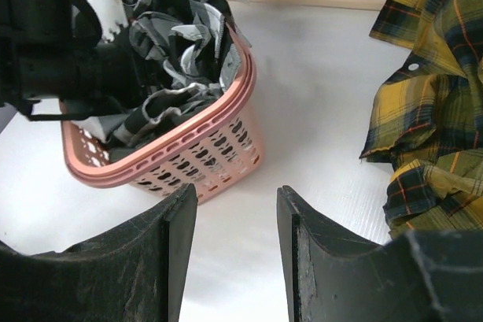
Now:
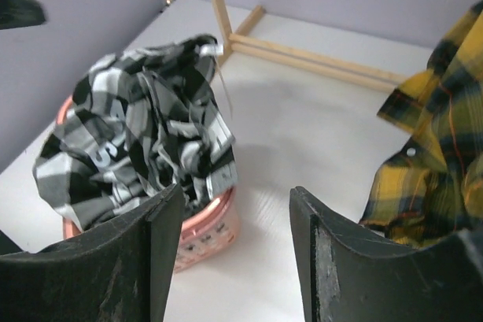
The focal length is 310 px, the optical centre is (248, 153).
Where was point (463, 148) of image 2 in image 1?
[476, 38]
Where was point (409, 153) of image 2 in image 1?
[411, 68]
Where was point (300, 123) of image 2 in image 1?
[282, 60]
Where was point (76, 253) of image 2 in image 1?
on the gripper
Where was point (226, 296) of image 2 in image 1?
[217, 258]
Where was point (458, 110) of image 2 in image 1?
out of view
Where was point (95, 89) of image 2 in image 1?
hidden
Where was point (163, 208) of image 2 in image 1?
on the gripper
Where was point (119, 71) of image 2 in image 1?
hidden
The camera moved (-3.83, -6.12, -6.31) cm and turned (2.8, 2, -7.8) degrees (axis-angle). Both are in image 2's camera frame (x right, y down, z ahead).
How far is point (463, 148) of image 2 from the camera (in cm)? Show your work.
Match in image 1: (476, 38)
Lens distortion: small
With the camera's turn undone = (476, 38) rotated by (-2.8, -2, 7.8) degrees = (469, 87)
Shift in y = 87 - 148 = -61 px
Pixels from centre = 87 - 153 = -66 px
Depth = (focal length * move down - pixels from centre * move ahead) / shift = (310 * (-6.12) - (-66) * (-6.31)) / (-61) = (-1897.2 - 416.46) / (-61) = -2313.66 / (-61) = 37.9 cm
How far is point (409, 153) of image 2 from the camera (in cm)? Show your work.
Match in image 1: (411, 68)
Lens distortion: small
With the camera's turn undone = (411, 68) rotated by (-2.8, -2, 7.8) degrees = (405, 107)
Shift in y = 107 - 153 = -46 px
Pixels from centre = 107 - 153 = -46 px
Depth = (focal length * move down - pixels from centre * move ahead) / shift = (310 * (-6.12) - (-46) * (-6.31)) / (-46) = (-1897.2 - 290.26) / (-46) = -2187.46 / (-46) = 47.6 cm
